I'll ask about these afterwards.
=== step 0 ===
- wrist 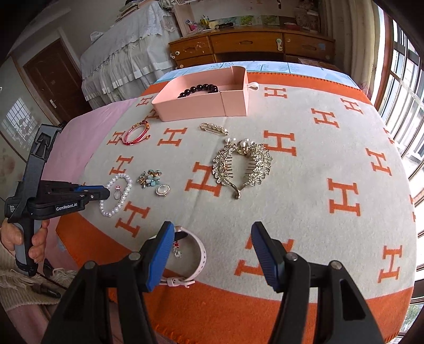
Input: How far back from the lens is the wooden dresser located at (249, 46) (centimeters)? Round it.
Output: 76 cm
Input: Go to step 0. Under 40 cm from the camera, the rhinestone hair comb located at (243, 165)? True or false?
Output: True
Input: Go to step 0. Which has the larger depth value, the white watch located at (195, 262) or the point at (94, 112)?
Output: The point at (94, 112)
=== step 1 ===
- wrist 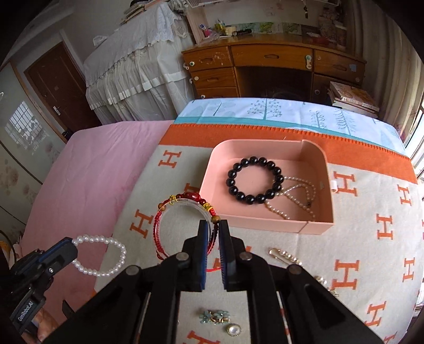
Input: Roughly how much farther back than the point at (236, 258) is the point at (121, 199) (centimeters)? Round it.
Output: 42 cm
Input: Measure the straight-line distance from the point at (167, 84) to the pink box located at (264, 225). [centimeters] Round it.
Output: 120 cm
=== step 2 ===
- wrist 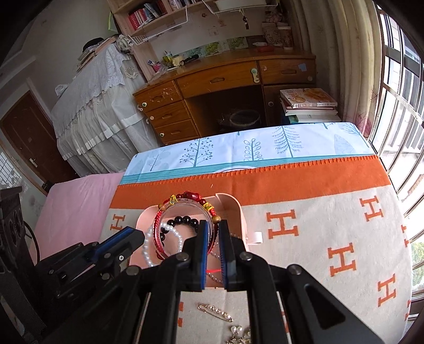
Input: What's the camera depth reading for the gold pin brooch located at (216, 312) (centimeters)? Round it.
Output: 17 cm
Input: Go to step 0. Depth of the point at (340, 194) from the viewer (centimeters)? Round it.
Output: 15 cm
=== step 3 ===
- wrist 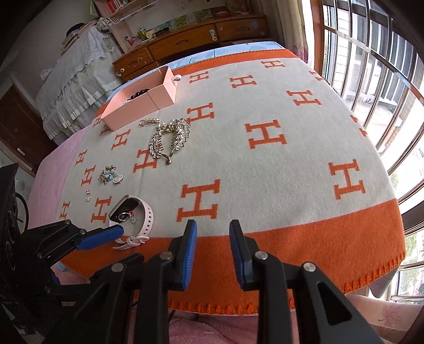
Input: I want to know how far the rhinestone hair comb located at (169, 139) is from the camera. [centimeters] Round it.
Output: 23 cm
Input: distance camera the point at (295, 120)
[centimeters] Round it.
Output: 19 cm
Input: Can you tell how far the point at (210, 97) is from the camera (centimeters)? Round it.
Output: 26 cm
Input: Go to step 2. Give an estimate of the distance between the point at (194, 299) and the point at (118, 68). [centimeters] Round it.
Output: 137 cm
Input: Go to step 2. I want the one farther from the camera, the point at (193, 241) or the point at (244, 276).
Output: The point at (193, 241)
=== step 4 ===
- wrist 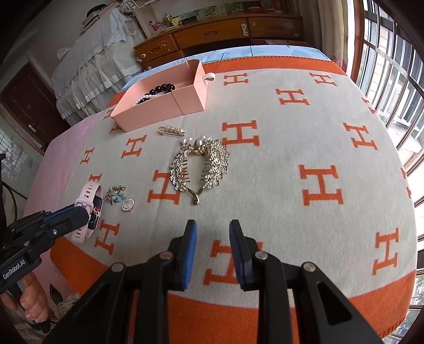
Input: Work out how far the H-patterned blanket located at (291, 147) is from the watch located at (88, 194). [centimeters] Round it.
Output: 22 cm
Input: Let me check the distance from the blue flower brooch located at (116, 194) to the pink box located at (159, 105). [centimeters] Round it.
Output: 15 cm
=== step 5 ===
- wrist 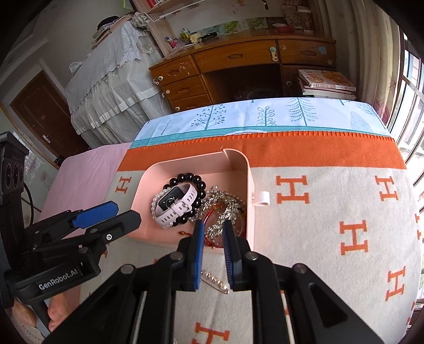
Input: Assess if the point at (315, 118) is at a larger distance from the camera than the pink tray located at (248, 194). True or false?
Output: True
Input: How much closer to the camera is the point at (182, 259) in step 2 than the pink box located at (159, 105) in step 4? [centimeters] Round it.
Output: 15 cm
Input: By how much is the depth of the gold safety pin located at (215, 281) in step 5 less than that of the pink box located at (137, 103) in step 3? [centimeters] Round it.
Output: 10 cm
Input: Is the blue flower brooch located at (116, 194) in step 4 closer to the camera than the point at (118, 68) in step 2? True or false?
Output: True
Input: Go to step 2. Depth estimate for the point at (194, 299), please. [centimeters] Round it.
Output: 19 cm
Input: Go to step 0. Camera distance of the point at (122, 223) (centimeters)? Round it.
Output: 20 cm
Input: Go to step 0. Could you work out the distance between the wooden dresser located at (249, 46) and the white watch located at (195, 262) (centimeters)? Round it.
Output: 118 cm
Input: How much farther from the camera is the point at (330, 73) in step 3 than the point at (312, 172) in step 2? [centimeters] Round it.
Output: 34 cm
